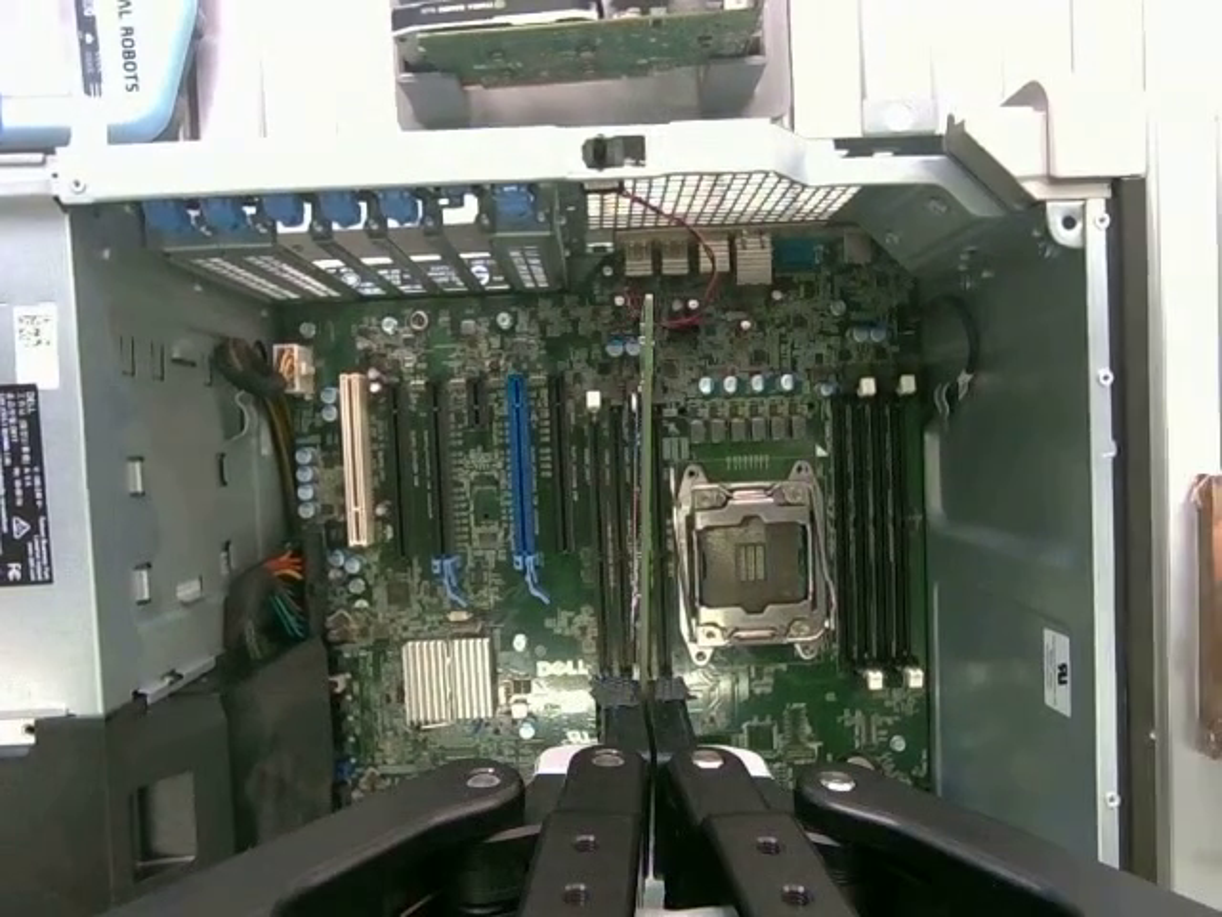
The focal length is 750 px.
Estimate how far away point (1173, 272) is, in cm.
40.3
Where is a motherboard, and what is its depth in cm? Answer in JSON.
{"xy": [613, 476], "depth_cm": 38.3}
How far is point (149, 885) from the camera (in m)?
0.250
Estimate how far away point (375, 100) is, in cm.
39.6
